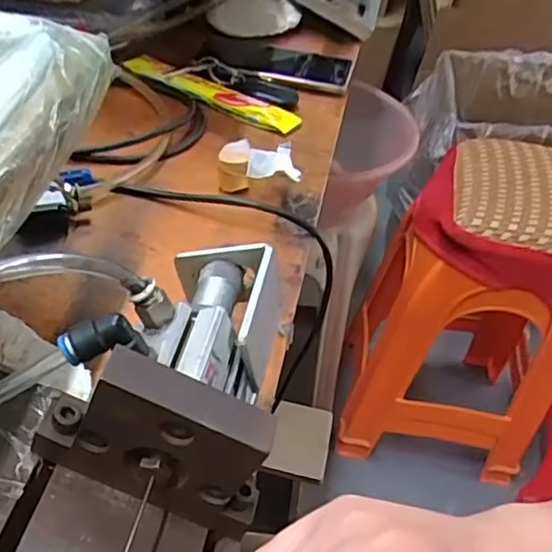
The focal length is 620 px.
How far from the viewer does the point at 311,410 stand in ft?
3.44

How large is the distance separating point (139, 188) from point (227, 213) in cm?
7.8

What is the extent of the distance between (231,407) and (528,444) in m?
1.09

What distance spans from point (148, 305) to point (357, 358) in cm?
123.9

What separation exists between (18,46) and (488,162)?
2.965 ft

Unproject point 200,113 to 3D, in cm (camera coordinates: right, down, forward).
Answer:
(-7.7, -15.1, 64.3)

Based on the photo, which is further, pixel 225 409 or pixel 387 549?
pixel 225 409

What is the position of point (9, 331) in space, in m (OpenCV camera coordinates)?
(-0.143, 0.029, 0.320)

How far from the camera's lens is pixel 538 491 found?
3.928 feet

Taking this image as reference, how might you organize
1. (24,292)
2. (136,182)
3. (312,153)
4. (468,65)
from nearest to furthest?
(24,292) < (136,182) < (312,153) < (468,65)

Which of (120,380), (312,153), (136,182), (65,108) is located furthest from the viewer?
(312,153)

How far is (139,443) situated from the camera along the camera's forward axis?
24.0cm

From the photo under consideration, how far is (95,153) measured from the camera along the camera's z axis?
55.4cm

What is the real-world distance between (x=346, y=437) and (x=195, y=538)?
1.00m

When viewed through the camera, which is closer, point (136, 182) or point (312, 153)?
point (136, 182)

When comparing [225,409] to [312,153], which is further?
[312,153]

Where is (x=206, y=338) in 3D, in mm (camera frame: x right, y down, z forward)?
(-30, 27, 264)

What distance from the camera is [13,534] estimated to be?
8.97 inches

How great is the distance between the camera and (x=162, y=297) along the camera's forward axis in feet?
0.89

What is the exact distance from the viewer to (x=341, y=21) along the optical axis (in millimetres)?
834

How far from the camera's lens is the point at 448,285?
40.84 inches

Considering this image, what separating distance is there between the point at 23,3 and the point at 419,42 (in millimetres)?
2210

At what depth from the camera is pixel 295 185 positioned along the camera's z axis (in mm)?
561
